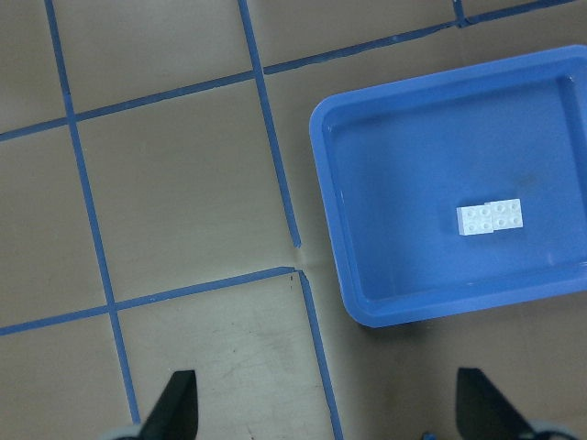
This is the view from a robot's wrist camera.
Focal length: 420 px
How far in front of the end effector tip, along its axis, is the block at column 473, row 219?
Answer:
32.0 cm
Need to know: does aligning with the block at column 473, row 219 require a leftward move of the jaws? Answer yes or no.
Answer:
no
